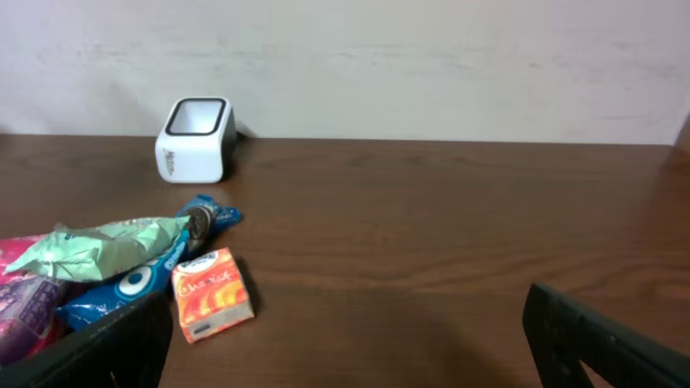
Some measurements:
Prompt: To tow the packet at column 214, row 306 toward the nearer side edge of the picture, do you pull it left?
Response: yes

Prompt: Would a hand coming straight in from the right edge of the frame pass the packet at column 214, row 306's horizontal position before reaching the mint-green sachet at column 78, row 254's?
Response: yes

Prompt: Which side, left or right, should the arm veer to deliberately nudge the mint-green sachet at column 78, row 254?
Response: left

